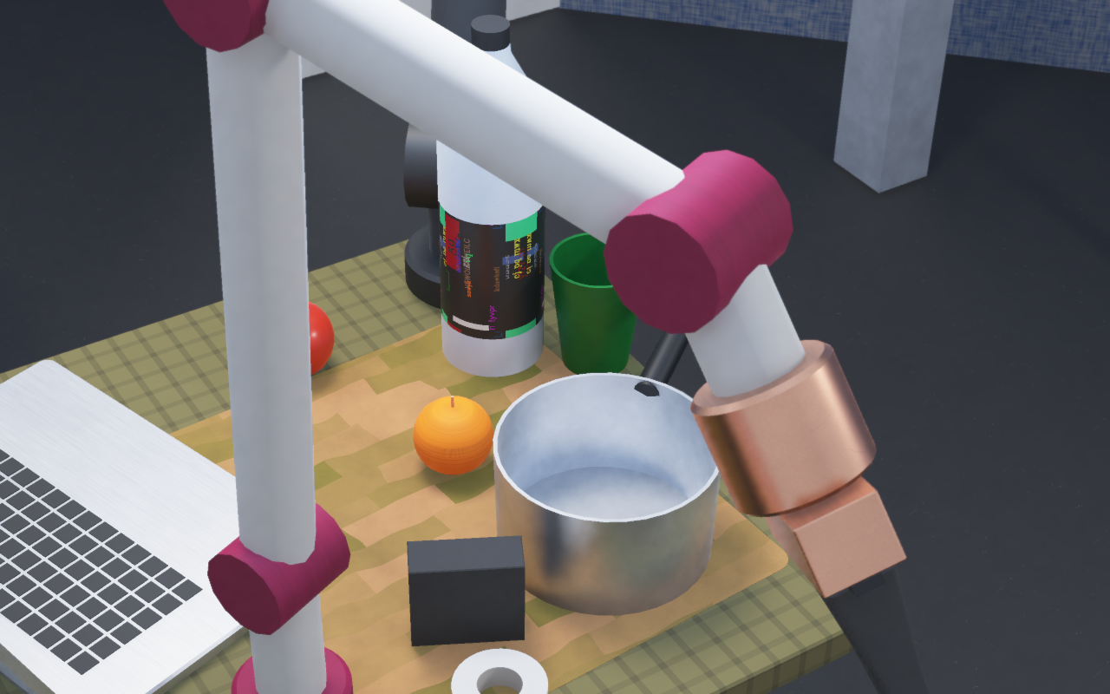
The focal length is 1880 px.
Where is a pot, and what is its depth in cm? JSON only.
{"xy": [608, 474], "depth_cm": 149.6}
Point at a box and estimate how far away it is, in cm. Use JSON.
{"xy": [466, 590], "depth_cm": 132.0}
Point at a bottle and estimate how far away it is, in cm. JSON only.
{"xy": [489, 252], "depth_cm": 152.3}
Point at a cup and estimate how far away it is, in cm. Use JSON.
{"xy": [589, 308], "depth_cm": 154.5}
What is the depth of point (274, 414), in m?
1.097
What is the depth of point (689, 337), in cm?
88.1
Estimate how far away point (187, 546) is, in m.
1.412
